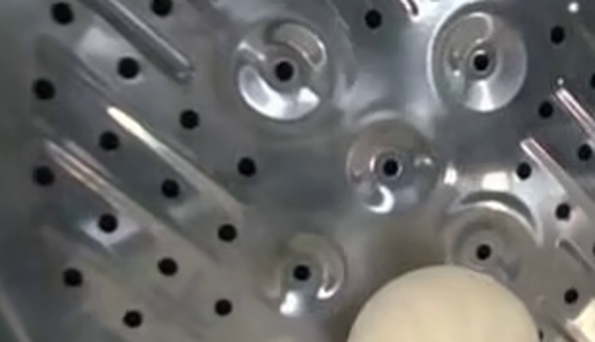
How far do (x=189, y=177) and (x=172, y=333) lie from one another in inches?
2.26

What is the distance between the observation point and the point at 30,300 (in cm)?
23.3

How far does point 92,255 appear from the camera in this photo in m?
0.235

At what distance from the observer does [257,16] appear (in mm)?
228

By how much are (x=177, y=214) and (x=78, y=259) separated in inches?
1.45

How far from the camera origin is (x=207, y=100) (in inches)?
9.05

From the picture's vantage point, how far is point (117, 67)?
22.8 centimetres

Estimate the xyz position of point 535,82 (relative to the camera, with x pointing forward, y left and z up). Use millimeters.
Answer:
(236, -90, 34)

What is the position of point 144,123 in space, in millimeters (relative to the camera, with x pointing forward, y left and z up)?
(230, 50, 15)

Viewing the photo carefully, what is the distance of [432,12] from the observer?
232mm

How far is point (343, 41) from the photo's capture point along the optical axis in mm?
230

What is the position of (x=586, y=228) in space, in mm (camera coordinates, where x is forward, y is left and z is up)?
(240, -114, -22)

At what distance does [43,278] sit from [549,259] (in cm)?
18.4

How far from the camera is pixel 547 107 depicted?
0.777 ft

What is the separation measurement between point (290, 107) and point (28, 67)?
0.083 metres

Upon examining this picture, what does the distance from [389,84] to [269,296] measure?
0.088 m

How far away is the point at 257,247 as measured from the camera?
236 millimetres

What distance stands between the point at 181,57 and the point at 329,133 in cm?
5.4
